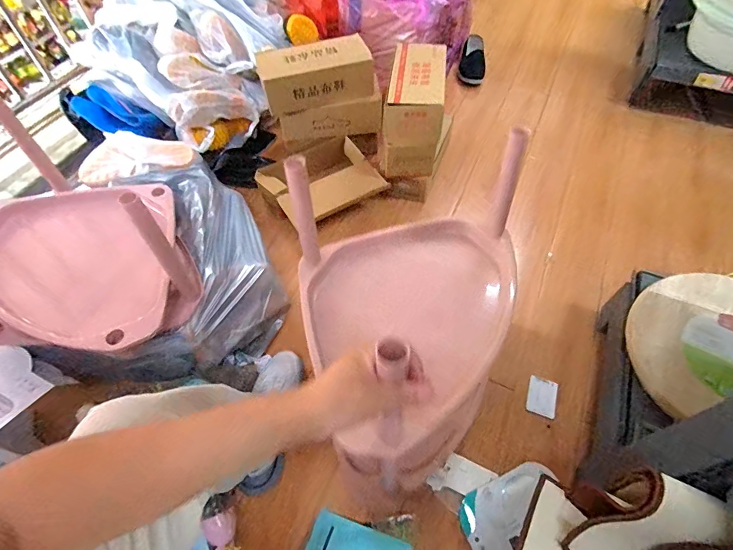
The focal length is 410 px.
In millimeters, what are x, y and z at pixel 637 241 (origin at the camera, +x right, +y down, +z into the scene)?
(747, -91, 1124)

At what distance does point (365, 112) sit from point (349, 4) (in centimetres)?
40.9

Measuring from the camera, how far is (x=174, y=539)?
0.424 metres

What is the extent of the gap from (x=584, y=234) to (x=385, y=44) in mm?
898

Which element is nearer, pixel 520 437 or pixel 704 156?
pixel 520 437

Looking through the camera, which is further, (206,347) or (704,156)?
(704,156)

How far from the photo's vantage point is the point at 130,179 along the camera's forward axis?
87.3 centimetres

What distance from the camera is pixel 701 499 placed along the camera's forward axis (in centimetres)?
48.2

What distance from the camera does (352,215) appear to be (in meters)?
1.178

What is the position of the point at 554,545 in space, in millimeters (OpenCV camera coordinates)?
(260, 374, 566)

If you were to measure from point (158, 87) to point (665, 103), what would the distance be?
1.683 meters

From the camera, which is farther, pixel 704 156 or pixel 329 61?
pixel 704 156

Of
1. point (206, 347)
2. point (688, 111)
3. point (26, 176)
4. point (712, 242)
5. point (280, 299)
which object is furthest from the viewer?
point (688, 111)

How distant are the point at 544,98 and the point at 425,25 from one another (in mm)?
539

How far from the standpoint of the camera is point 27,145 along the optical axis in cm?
105.3

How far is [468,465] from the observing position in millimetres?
808

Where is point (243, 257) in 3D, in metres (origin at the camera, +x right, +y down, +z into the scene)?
(-0.271, -0.039, 0.902)

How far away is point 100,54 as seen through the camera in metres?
1.204

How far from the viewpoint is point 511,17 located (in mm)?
1833

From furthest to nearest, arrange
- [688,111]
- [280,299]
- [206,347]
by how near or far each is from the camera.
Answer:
[688,111], [280,299], [206,347]

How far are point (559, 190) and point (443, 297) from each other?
0.772 meters

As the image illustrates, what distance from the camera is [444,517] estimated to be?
771 mm

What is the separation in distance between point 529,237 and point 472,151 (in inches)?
16.88
